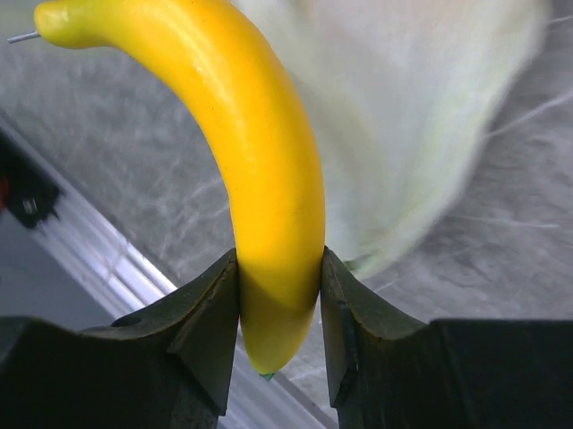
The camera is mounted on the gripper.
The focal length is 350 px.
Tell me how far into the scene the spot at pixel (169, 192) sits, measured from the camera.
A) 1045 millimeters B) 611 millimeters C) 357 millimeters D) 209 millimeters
C)
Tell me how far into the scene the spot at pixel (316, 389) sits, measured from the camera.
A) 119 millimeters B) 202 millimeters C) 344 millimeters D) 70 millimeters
C)
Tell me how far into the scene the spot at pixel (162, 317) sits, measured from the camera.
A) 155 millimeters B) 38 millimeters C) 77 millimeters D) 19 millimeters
C)
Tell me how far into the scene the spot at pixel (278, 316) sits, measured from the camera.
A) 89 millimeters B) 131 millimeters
B)
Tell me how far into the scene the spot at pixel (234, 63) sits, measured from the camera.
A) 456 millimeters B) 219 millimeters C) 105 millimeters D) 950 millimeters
C)
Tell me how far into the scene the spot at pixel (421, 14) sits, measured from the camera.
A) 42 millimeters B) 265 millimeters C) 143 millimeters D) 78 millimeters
B)
